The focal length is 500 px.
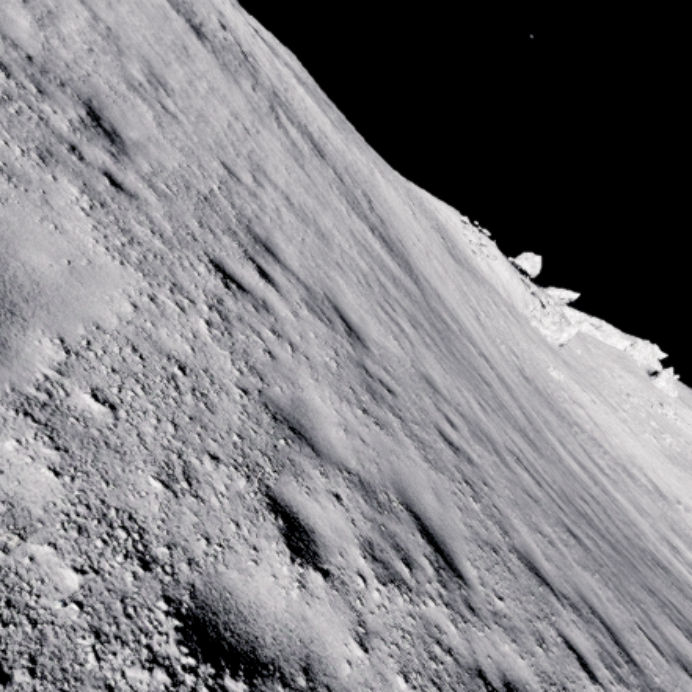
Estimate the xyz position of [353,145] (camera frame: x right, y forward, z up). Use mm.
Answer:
(490, 35233, 13179)

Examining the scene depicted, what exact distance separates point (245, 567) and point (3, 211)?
9.21 ft

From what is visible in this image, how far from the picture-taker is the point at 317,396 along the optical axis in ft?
16.5

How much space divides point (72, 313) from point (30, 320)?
0.34 meters

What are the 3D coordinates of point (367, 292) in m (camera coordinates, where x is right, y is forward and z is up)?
(0.46, 11.00, 1.09)

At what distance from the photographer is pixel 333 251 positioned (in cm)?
1112

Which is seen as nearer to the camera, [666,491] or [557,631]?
[557,631]

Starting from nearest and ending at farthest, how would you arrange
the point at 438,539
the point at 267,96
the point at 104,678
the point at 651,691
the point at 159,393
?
1. the point at 104,678
2. the point at 159,393
3. the point at 438,539
4. the point at 651,691
5. the point at 267,96

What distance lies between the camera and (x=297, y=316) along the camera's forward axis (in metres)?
6.38

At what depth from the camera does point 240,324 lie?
4920mm

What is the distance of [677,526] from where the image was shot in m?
30.4

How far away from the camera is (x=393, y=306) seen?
1222 cm

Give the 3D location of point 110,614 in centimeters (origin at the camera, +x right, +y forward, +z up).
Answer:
(-95, 190, -108)

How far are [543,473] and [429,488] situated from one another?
8.04m

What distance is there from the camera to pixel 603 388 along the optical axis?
47.8 metres

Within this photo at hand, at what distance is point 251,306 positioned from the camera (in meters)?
5.46

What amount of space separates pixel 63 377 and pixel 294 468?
171 cm

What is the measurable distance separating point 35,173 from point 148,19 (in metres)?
9.88

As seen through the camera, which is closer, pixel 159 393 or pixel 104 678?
pixel 104 678

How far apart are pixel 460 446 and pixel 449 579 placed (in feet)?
12.5

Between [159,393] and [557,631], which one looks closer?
[159,393]

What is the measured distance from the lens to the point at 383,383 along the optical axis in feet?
23.5

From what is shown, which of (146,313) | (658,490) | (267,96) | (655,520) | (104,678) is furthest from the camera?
(658,490)
